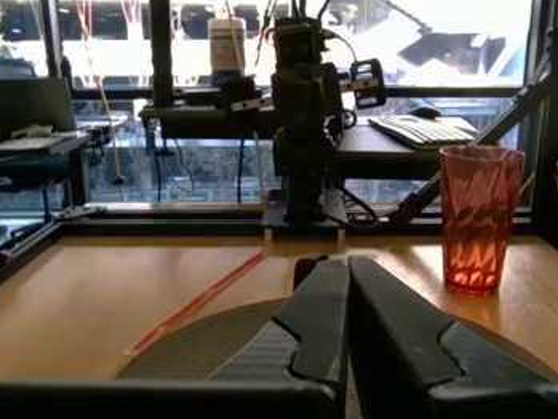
The breadth of the cup at (480, 168) is about 7.3 cm.
Measured end to end, the cup at (480, 168) is approximately 17.6 cm.
